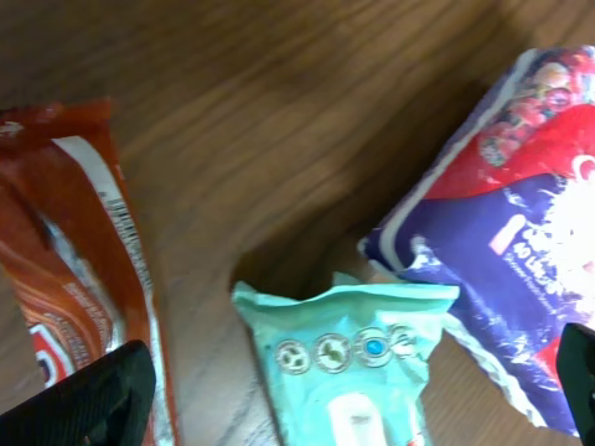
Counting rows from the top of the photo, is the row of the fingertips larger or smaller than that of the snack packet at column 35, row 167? Larger.
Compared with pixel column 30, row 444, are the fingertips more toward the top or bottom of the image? Top.
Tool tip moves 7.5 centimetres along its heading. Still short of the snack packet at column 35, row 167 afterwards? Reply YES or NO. NO.
